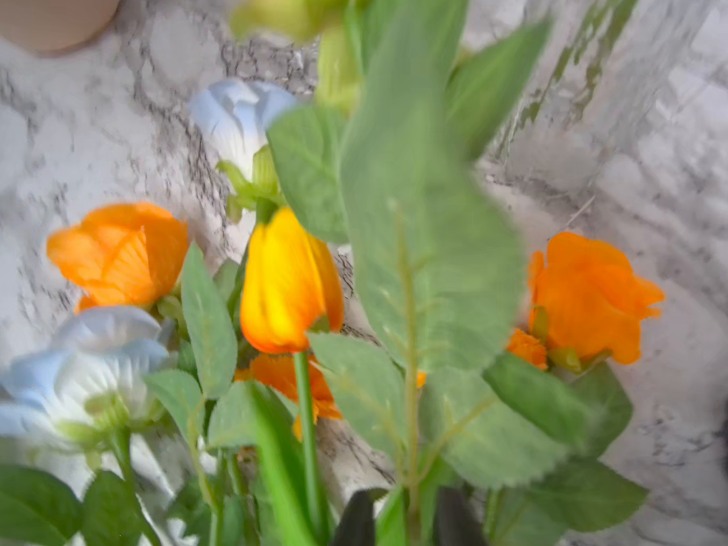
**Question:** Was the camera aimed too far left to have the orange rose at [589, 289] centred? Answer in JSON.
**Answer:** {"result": "yes"}

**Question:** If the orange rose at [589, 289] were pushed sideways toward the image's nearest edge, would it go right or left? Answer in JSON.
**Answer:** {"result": "right"}

